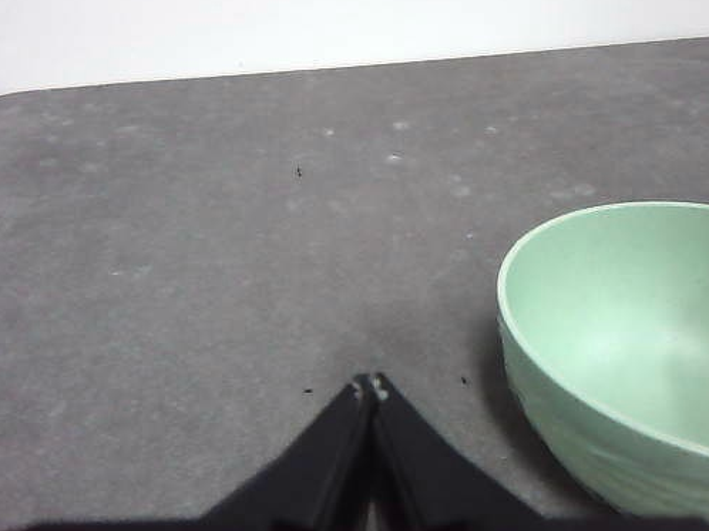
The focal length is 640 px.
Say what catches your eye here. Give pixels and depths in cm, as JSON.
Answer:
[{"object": "green bowl", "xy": [672, 350], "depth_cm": 28.9}]

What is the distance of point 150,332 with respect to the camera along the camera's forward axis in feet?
1.144

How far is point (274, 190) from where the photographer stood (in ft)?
1.611

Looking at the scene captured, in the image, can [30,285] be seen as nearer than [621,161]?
Yes

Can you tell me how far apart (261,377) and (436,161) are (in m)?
0.274

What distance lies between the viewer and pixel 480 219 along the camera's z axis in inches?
17.08

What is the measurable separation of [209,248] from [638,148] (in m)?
0.347

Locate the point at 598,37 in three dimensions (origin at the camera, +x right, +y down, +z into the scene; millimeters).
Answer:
(297, -278, 784)

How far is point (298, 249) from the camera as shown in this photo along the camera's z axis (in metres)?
0.414

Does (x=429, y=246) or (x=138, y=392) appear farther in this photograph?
(x=429, y=246)

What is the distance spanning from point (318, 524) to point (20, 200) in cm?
49.6

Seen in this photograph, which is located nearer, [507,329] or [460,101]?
[507,329]

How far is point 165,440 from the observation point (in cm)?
28.4

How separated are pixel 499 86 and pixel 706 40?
0.300 m

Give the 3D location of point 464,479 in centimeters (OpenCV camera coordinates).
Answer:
(1.5, 2.9, 8.8)

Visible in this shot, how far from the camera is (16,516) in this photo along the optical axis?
25.6 centimetres

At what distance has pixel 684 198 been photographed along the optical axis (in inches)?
17.41

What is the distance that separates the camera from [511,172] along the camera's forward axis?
49.5 centimetres
